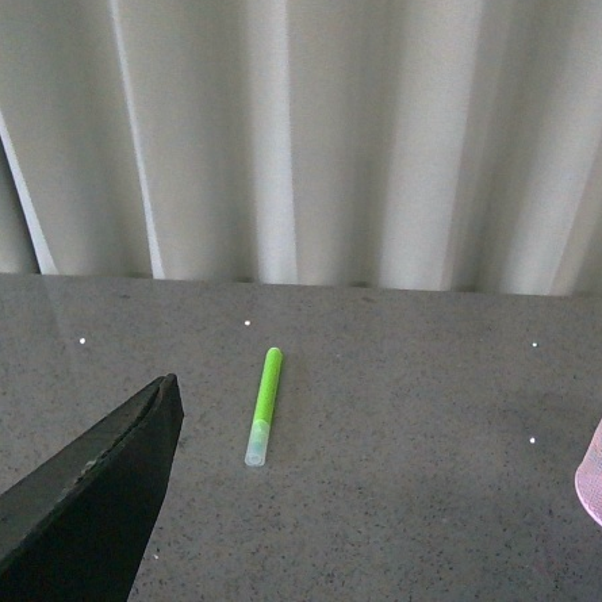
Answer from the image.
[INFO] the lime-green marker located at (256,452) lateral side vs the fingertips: left
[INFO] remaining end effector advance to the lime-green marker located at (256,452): 23.1 cm
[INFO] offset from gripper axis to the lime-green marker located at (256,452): left by 7.9 cm and down by 26.4 cm
